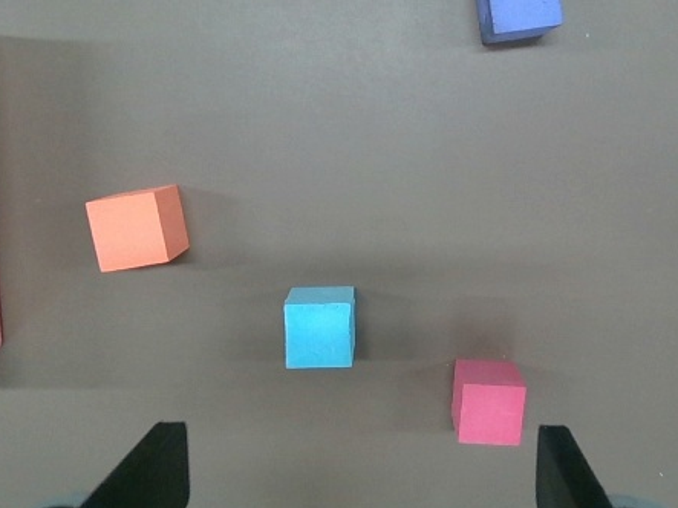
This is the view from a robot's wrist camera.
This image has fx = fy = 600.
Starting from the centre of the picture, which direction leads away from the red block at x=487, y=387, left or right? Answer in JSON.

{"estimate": "left"}

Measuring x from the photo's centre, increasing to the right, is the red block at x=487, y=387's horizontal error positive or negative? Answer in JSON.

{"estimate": "positive"}

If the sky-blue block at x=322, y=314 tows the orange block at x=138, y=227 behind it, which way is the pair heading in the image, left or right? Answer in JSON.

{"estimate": "right"}

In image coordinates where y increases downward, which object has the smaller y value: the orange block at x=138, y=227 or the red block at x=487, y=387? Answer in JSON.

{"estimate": "the orange block"}

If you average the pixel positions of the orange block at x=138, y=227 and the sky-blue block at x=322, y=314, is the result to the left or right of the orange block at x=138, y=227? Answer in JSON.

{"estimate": "right"}

